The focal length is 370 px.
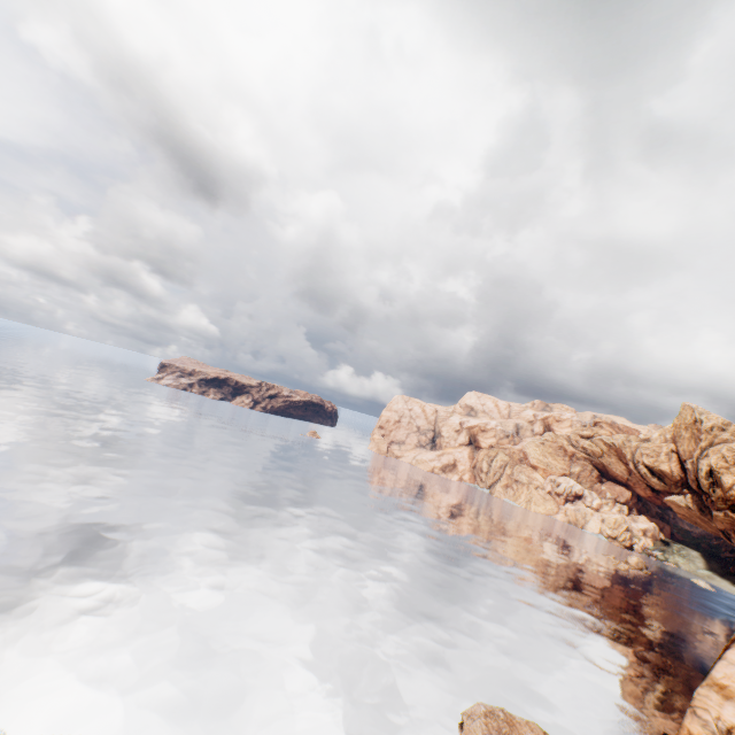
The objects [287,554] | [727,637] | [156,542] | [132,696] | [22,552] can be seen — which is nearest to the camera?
[132,696]

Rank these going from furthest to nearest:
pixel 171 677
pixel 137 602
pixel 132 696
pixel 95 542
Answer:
pixel 95 542, pixel 137 602, pixel 171 677, pixel 132 696

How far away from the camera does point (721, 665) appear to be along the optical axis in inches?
1155

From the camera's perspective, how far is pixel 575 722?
105 feet

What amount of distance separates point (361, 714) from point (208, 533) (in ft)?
94.1

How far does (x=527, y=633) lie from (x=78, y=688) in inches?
1774

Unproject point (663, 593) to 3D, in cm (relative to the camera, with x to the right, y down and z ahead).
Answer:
(6096, 4652, 7575)

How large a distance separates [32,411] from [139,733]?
266ft

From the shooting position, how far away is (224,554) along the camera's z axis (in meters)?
43.2

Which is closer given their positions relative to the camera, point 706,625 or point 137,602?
point 137,602

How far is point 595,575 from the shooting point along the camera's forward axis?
7438 cm

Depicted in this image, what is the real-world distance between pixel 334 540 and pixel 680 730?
40098mm

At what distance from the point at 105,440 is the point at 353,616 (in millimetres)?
61610

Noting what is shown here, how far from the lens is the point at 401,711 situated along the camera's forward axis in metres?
28.0

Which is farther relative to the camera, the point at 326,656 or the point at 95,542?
the point at 95,542

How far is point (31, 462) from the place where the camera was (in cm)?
5306

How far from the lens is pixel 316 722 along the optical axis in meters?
25.1

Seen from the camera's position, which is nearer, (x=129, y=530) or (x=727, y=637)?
(x=129, y=530)

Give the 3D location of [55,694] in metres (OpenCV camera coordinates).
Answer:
(-18.81, 19.71, 22.17)

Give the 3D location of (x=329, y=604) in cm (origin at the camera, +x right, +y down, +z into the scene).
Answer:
(-409, 2519, 3903)

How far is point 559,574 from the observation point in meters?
69.1

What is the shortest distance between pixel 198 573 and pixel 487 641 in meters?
32.1

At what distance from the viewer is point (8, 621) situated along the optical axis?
85.8ft
